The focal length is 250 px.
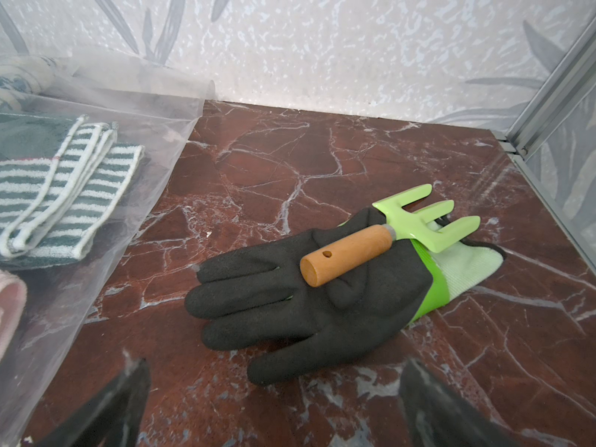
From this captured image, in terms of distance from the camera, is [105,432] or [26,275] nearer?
[105,432]

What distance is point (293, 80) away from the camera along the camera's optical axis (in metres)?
0.394

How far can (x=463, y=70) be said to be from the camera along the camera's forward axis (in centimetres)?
38.2

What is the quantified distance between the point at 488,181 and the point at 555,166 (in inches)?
6.29

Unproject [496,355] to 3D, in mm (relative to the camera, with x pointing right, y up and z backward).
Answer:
(139, -87, -190)

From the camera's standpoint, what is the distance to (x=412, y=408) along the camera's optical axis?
0.091 m

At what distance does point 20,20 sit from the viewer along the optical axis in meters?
0.348

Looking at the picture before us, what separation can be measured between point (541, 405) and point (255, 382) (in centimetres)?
18.2

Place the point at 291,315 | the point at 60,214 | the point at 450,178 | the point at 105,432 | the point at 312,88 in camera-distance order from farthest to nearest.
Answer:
the point at 312,88 > the point at 450,178 > the point at 60,214 > the point at 291,315 > the point at 105,432

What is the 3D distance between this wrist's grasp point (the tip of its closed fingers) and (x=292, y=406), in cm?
8.0

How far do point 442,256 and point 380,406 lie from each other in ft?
0.411

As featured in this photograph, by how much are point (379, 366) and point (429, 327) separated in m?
0.051

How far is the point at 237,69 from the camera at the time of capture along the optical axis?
38.5 cm

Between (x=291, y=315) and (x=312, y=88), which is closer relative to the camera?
(x=291, y=315)

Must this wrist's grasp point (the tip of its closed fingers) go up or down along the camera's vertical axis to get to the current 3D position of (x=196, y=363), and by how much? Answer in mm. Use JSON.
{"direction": "down", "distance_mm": 36}

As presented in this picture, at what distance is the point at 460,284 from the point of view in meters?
0.211

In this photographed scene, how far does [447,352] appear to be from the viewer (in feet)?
0.614

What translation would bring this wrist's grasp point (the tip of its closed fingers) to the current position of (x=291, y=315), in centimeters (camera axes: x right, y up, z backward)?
(0.4, -0.7, -7.5)

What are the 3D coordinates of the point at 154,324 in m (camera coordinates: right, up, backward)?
(-0.104, -0.068, -0.172)

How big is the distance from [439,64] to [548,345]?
34.3 centimetres

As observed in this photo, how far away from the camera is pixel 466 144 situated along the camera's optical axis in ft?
1.189

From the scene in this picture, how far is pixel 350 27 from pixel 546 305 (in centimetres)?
35.8

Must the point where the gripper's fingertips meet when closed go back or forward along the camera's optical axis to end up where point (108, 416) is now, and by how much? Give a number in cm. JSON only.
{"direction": "back", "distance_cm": 2.8}

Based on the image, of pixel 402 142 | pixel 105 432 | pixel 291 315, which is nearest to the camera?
pixel 105 432

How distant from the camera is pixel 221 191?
0.858 feet

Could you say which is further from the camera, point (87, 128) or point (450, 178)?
point (450, 178)

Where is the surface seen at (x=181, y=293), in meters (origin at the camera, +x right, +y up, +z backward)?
(-0.091, -0.051, -0.188)
